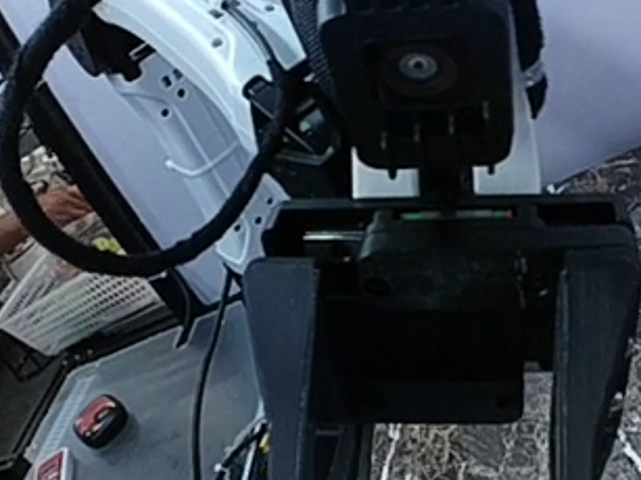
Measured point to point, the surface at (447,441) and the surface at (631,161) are 36 centimetres apart.
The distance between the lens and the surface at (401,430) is 55 centimetres.
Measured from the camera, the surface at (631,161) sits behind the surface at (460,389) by 47 centimetres.
